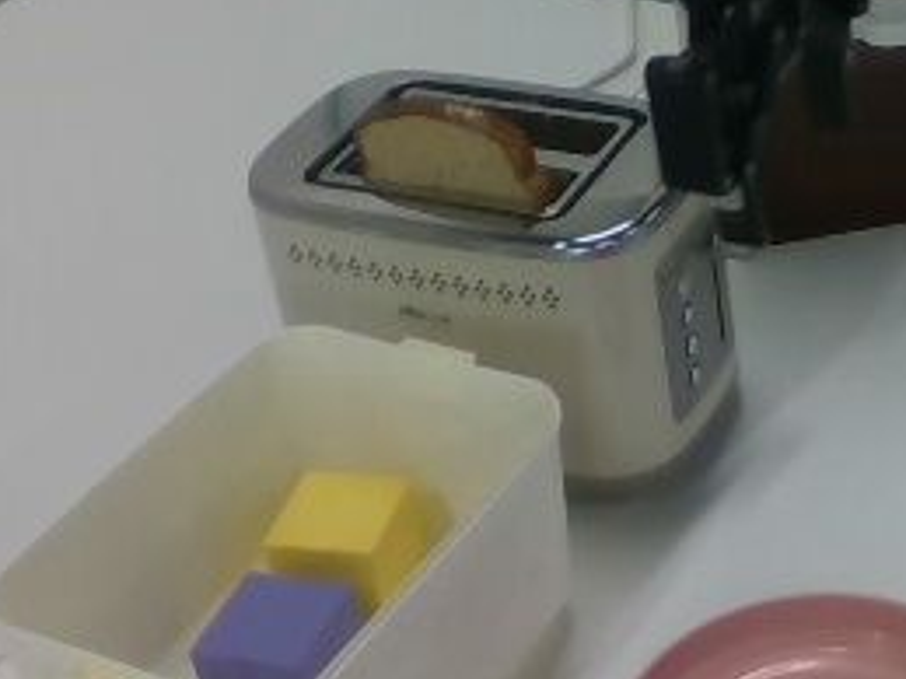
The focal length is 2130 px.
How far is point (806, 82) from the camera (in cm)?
96.7
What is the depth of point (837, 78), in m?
0.957
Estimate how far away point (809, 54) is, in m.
0.956
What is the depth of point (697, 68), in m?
0.839
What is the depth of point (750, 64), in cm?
87.7
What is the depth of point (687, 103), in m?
0.846
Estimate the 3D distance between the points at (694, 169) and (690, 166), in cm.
0.3
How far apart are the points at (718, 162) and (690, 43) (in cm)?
4.9
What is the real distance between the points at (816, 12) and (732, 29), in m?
0.062
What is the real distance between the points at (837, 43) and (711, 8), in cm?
10.5
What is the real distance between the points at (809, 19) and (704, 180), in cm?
9.2
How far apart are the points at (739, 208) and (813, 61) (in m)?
0.095
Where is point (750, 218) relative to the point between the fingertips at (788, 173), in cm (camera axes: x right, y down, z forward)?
-1.7, 1.9, -4.4
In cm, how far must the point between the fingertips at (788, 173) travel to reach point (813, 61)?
5.2
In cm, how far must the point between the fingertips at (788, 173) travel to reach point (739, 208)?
5.7
